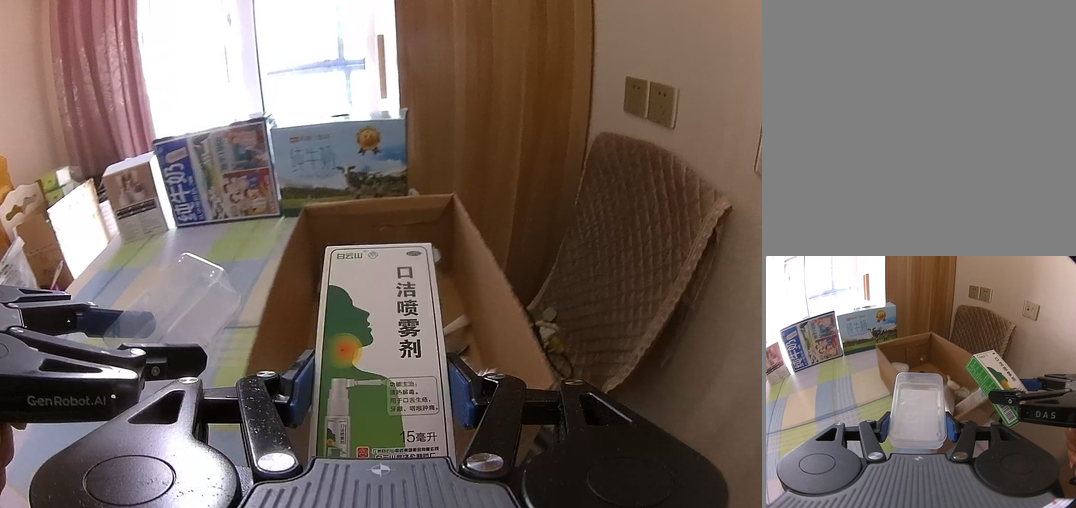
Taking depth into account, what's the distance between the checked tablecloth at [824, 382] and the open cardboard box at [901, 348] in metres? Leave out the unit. 0.317
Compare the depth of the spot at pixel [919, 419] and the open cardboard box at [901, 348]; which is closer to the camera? spot at pixel [919, 419]
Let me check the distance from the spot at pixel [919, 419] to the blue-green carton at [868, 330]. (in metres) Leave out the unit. 0.578
